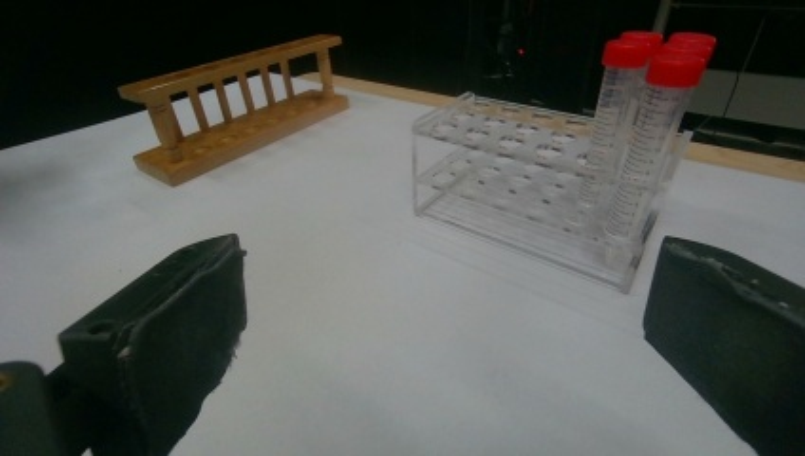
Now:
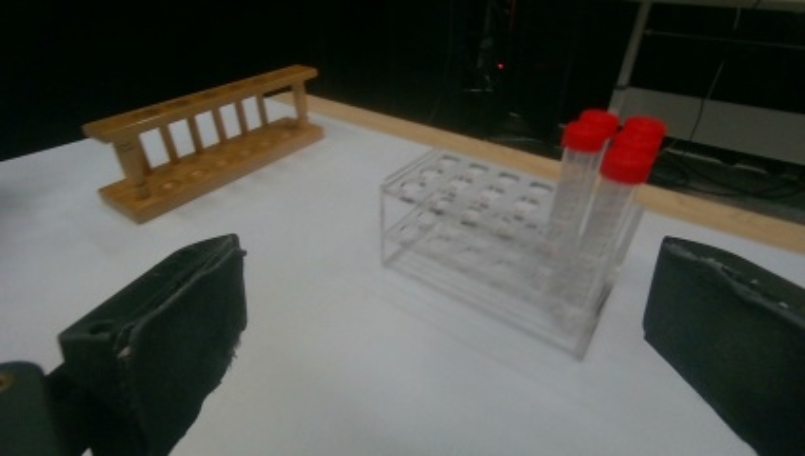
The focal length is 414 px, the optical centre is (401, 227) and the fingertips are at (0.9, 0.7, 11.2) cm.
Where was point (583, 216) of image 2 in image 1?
[626, 139]
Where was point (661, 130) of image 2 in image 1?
[710, 41]
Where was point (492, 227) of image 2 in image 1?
[529, 157]
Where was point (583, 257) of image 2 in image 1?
[629, 176]
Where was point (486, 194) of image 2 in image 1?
[522, 131]
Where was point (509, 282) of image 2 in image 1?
[549, 217]
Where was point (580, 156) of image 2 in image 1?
[623, 73]
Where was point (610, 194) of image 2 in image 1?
[658, 104]
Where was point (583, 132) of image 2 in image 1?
[625, 46]
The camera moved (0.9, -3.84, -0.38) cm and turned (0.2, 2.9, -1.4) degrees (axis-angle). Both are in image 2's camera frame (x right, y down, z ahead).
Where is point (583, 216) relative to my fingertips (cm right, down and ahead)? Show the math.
Same point in image 1: (626, 139)
Lens distortion: small
With the camera's turn undone = (626, 139) rotated by (-0.2, -2.9, 1.4) degrees = (601, 148)
Disparity in y = 148 - 216 = -68 px
Pixels from centre = 148 - 227 = -79 px
Depth = (focal length × move down - pixels from centre × move ahead) / disparity = (414 × (-3.84) - (-79) × (-0.38)) / (-68) = (-1589.76 - 30.02) / (-68) = -1619.78 / (-68) = 23.8 cm
Right of the camera = (x - centre x) × depth / focal length = (583 - 401) × 23.8 / 414 = 10.5 cm
Down from the camera = (y - centre y) × depth / focal length = (216 - 227) × 23.8 / 414 = -0.6 cm
From the fingertips = (right, down, depth) - fingertips = (10.5, -0.6, 23.8) - (0.9, 0.7, 11.2) = (9.6, -1.3, 12.6) cm
Would the fingertips close on that exact spot? no
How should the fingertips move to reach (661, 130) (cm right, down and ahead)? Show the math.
Same point in image 1: (710, 41)
Lens distortion: small
With the camera's turn undone = (710, 41) rotated by (-0.2, -2.9, 1.4) degrees = (682, 56)
Disparity in y = 56 - 130 = -74 px
Pixels from centre = 56 - 227 = -171 px
Depth = (focal length × move down - pixels from centre × move ahead) / disparity = (414 × (-3.84) - (-171) × (-0.38)) / (-74) = (-1589.76 - 64.98) / (-74) = -1654.74 / (-74) = 22.4 cm
Right of the camera = (x - centre x) × depth / focal length = (661 - 401) × 22.4 / 414 = 14.1 cm
Down from the camera = (y - centre y) × depth / focal length = (130 - 227) × 22.4 / 414 = -5.2 cm
From the fingertips = (right, down, depth) - fingertips = (14.1, -5.2, 22.4) - (0.9, 0.7, 11.2) = (13.2, -5.9, 11.2) cm
Would the fingertips close on that exact spot? no
